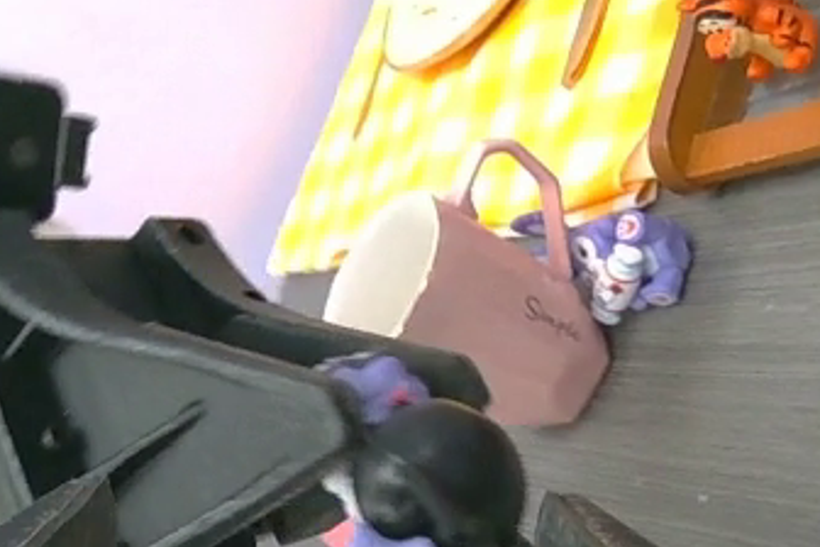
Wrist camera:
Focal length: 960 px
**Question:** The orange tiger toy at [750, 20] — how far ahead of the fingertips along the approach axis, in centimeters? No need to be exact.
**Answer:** 25 centimeters.

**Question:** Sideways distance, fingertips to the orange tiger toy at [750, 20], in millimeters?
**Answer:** Right: 153 millimeters.

